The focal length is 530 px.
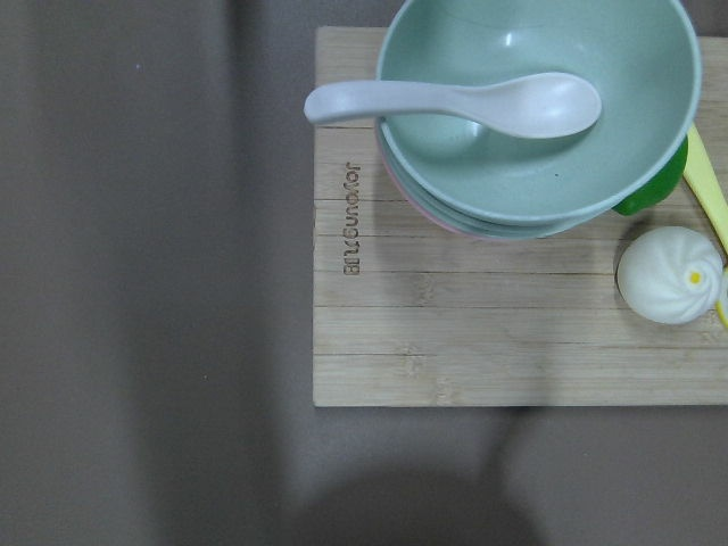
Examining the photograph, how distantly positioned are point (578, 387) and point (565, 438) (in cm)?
3.7

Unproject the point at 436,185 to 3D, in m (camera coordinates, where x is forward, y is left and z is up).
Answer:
(0.252, -0.034, 0.041)

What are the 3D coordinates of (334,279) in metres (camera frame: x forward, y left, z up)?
(0.328, 0.019, -0.005)

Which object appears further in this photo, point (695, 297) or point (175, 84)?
point (175, 84)

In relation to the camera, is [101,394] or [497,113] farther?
[101,394]

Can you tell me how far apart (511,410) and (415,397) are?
66 millimetres

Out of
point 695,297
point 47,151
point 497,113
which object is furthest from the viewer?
point 47,151

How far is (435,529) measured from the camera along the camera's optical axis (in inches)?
13.58

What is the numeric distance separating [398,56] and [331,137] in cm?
8.8

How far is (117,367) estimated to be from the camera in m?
0.337

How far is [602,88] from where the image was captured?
26.2cm

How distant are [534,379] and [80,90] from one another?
13.45 inches

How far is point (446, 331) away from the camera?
0.331 m

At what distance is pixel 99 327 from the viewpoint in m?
0.336

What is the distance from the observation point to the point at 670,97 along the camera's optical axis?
0.730 ft

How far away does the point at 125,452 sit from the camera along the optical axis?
33.9cm

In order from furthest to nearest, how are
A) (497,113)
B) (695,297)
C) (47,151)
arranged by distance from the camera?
(47,151) > (695,297) > (497,113)

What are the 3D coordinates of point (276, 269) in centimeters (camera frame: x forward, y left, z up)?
(33.8, 5.7, 0.1)

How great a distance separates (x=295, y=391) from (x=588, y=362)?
18.9 cm

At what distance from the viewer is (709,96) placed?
33.4cm

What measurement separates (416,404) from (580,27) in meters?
0.229

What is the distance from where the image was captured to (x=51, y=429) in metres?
0.337

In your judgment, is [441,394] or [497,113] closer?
[497,113]
